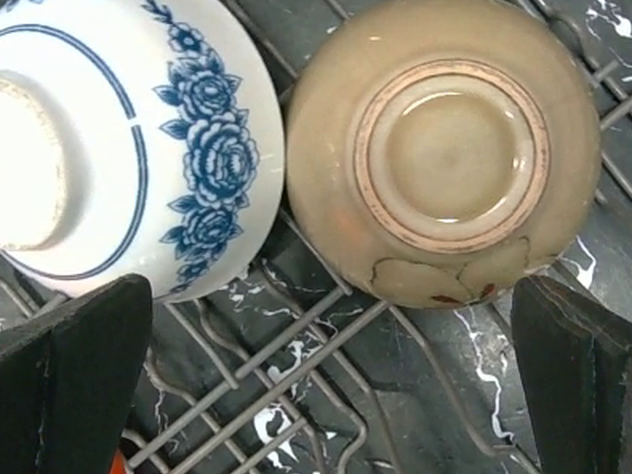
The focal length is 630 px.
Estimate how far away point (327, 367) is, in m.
0.25
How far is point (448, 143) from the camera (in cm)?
17.4
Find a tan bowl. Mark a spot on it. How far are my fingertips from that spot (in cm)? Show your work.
Where the fingertips would meet: at (331, 286), depth ≈ 14.9 cm
Tan bowl: at (445, 122), depth ≈ 17.3 cm
Ahead = object depth - fingertip depth = 17.3 - 14.9 = 2.4 cm
Right of the fingertips ≈ 3.0 cm
Down from the fingertips ≈ -4.2 cm
Total distance = sqrt(ahead^2 + right^2 + down^2) = sqrt(2.4^2 + 3.0^2 + (-4.2)^2) = 5.7 cm
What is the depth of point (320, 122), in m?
0.19
